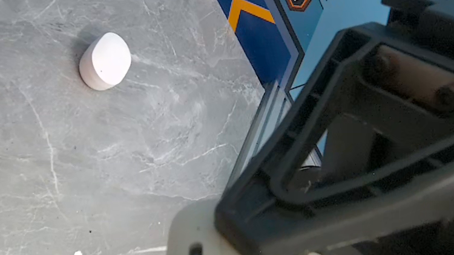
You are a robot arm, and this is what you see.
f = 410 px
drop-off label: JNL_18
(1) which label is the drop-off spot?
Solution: JNL_18
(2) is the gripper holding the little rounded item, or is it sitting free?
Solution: sitting free, not held
(3) What's the camera's distance to the white case at (105,61), in mm?
Solution: 394
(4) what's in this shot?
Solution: A wrist-camera view of a grey marble-look surface with a small rounded white object on it, a dark gripper at the right, and a blue and orange patterned area behind.
(5) Grasp planning: width of the white case at (105,61), in mm?
Solution: 58
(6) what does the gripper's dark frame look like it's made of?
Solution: It looks like black plastic.
